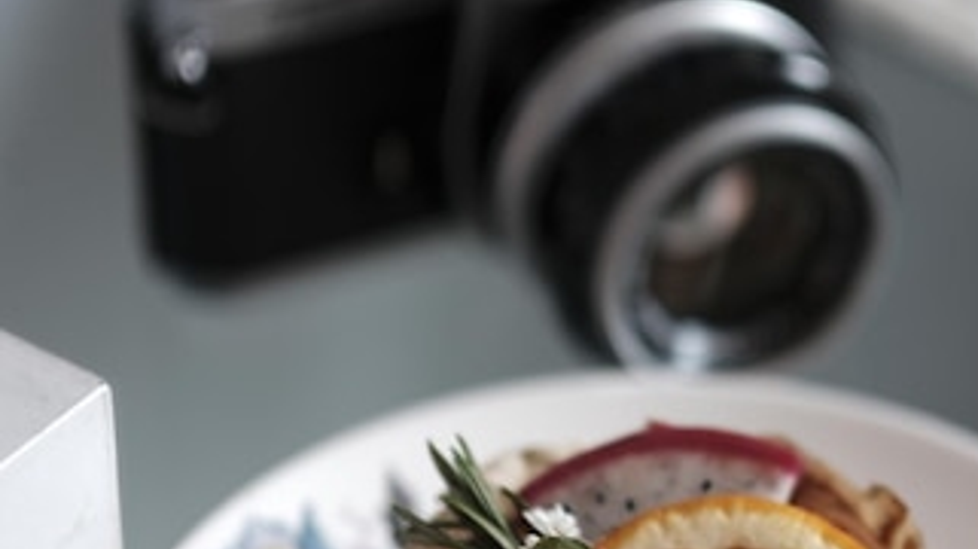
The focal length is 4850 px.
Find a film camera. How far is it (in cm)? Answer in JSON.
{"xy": [531, 50], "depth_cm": 88.5}
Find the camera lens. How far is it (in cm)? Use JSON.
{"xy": [696, 184], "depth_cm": 87.4}
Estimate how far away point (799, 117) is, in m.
0.870
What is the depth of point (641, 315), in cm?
88.4
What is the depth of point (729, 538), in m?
0.729
